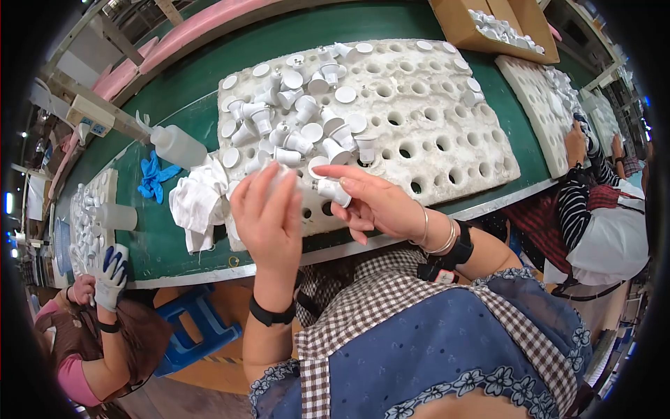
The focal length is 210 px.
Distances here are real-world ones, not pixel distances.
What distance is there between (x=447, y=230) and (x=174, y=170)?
51.5cm

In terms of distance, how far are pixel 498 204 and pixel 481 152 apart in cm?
11.3

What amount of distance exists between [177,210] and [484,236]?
19.56 inches

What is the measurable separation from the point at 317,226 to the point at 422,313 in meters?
0.19

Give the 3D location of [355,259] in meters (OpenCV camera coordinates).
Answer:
(0.039, 0.099, 0.405)

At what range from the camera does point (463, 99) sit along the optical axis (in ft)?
1.10

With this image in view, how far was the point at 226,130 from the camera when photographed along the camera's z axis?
0.33 m

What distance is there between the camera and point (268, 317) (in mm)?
255

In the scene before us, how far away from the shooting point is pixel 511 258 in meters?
0.25

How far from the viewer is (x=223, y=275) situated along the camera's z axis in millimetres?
339

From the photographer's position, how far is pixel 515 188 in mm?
334

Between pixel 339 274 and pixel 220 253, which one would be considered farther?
pixel 339 274

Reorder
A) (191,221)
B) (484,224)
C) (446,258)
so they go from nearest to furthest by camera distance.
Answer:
(446,258) → (191,221) → (484,224)

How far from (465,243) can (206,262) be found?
1.434 ft

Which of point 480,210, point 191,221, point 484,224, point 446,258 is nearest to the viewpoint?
point 446,258

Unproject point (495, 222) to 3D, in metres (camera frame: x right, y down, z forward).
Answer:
(0.616, 0.054, 0.654)

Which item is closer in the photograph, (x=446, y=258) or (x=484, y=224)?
(x=446, y=258)

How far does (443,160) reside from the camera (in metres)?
0.31

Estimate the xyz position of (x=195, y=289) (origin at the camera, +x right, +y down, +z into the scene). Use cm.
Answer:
(-73.9, 42.8, 90.4)

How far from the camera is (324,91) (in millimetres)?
325

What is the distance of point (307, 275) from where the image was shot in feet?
1.59

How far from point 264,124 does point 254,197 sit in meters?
0.15
